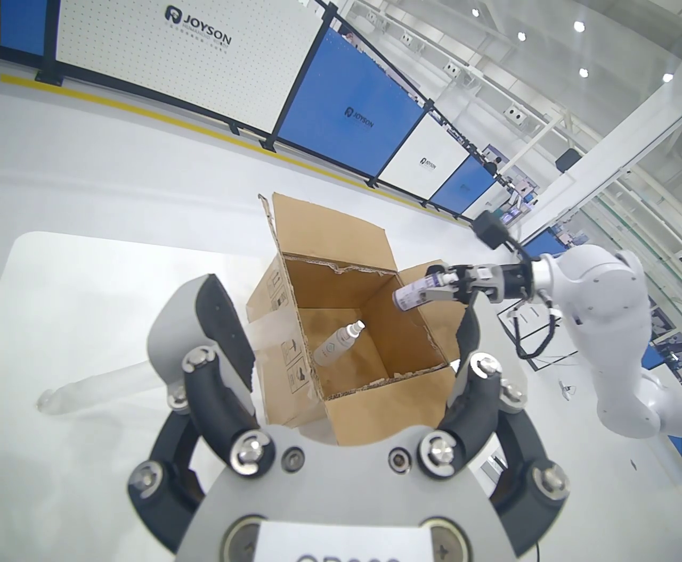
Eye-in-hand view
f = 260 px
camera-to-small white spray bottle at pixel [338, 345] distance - 45.7 cm
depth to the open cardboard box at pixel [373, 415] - 32.2 cm
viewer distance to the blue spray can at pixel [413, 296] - 45.1 cm
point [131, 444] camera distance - 29.4 cm
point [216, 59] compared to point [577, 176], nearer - point [216, 59]
